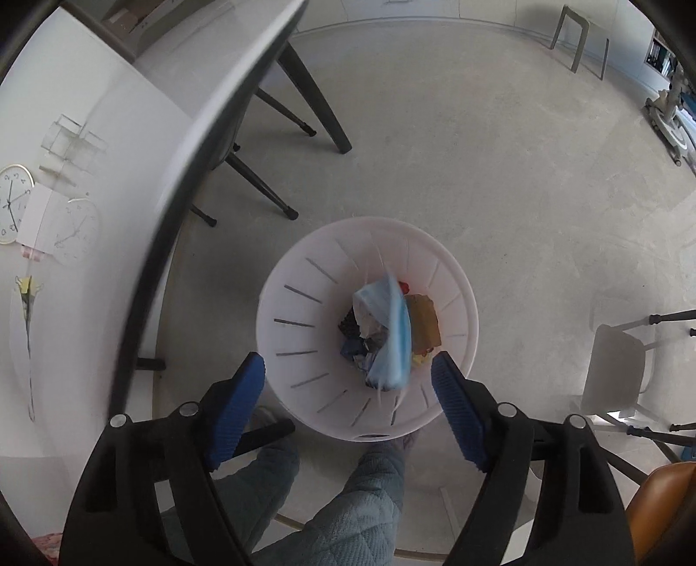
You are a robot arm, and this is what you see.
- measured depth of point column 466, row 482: 61.3 centimeters.
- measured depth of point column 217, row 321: 96.0 centimeters.
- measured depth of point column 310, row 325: 40.7 centimeters.
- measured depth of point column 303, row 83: 61.3 centimeters.
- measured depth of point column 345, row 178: 92.9 centimeters.
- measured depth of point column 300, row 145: 102.6 centimeters.
